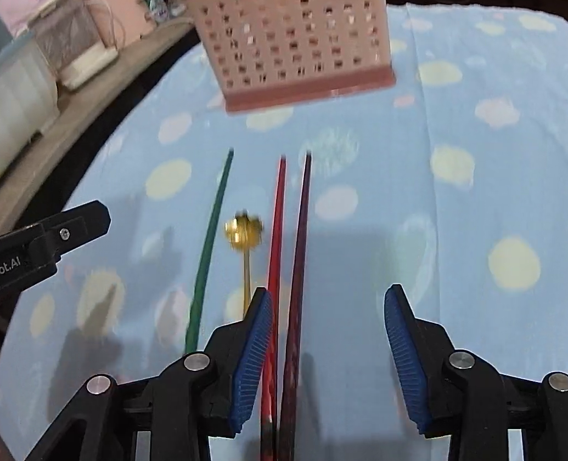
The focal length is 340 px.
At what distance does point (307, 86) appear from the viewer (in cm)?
31.9

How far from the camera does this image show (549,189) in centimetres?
18.2

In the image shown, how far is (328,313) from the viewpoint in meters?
0.191

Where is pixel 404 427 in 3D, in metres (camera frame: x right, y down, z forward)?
(0.056, 0.099, 0.140)

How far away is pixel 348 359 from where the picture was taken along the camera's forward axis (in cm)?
17.1

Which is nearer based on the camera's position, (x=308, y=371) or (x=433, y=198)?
(x=308, y=371)

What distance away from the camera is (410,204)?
0.711 ft

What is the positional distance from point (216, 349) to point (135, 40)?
85.3 cm

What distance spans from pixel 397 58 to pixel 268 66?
0.502 ft

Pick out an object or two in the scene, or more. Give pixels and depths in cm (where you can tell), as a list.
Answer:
- pink basket (294, 37): 27.9 cm
- gold spoon (245, 237): 23.5 cm
- red chopstick (275, 283)

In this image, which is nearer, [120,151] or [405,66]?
[405,66]

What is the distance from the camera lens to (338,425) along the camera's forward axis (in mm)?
152

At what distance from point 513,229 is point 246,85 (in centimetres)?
28.1

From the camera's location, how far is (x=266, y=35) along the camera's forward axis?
0.281 metres

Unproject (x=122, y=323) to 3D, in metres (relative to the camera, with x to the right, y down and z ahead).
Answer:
(-0.125, 0.071, 0.234)

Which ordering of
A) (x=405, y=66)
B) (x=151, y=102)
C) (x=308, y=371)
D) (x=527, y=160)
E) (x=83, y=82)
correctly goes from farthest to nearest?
(x=83, y=82) → (x=151, y=102) → (x=405, y=66) → (x=527, y=160) → (x=308, y=371)

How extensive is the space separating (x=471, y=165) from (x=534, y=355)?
142 millimetres

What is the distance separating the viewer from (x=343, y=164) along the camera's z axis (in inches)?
10.13
